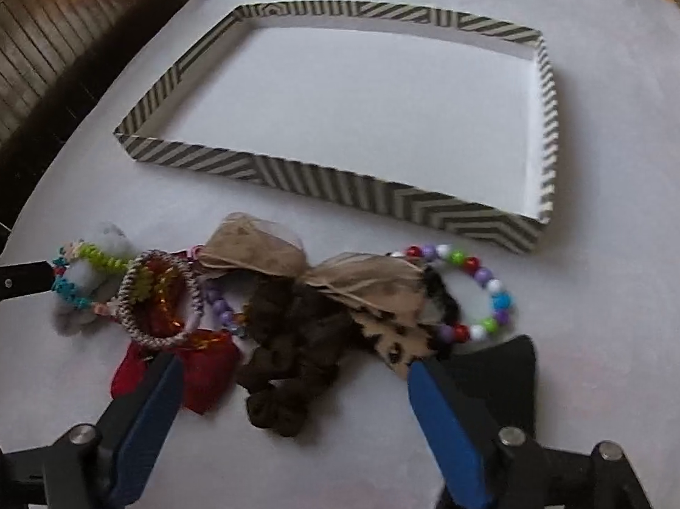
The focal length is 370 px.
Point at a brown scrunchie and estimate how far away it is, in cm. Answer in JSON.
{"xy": [301, 330], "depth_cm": 18.4}
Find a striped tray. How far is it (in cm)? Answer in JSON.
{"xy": [517, 228], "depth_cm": 17.0}
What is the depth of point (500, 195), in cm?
20.9
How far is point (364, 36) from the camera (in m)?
0.322
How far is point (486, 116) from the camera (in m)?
0.242
